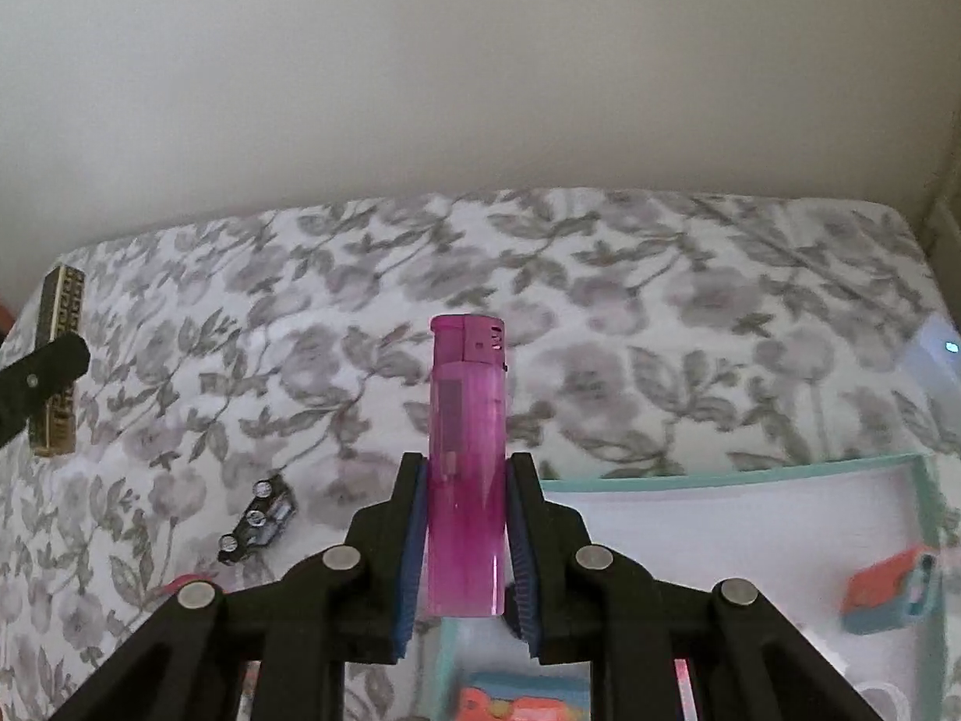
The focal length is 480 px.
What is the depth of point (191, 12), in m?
0.353
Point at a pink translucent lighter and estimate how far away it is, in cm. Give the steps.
Position in the image: (467, 377)
Edges: (430, 465), (504, 466)
Size in pixels = √((504 - 430)² + (466 - 465)²) = 74 px
Actual size ≈ 1.8 cm
Distance from the camera = focal length × actual size / size in pixels = 480 × 1.8 / 74 = 11.7 cm
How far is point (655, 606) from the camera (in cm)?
6.0
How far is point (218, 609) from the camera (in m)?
0.060
